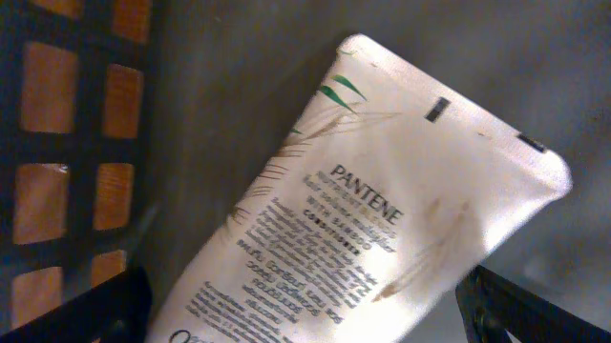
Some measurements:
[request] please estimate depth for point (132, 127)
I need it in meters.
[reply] 0.120
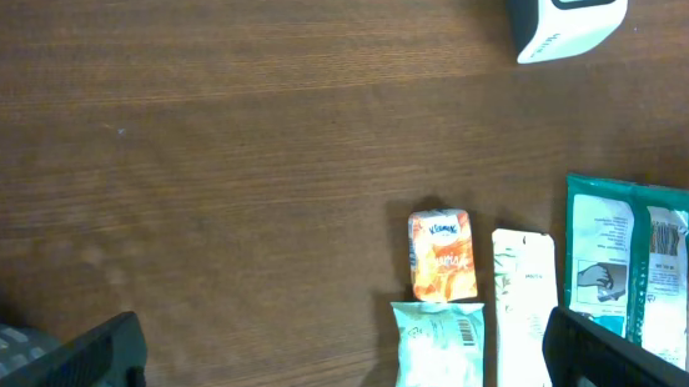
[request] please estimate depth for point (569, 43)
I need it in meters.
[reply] 0.379
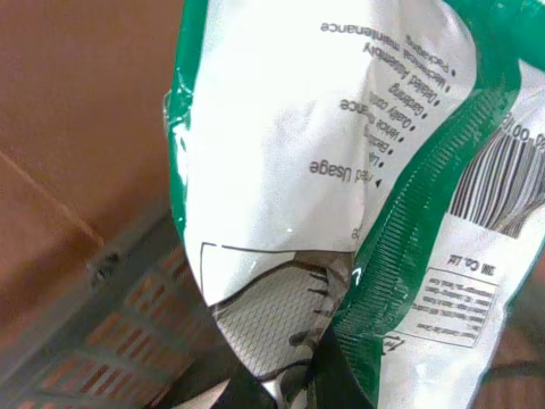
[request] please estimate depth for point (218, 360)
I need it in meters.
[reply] 0.427
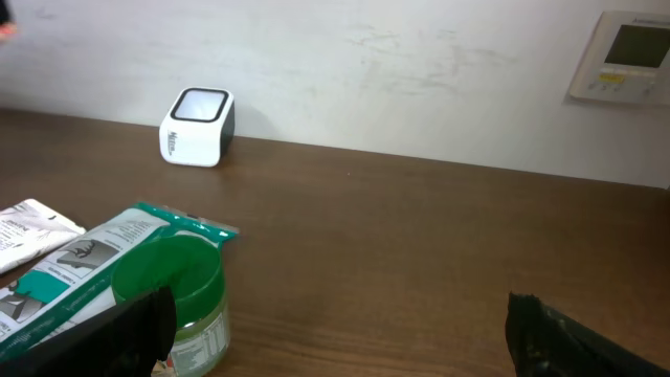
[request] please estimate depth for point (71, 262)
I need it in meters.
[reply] 0.296
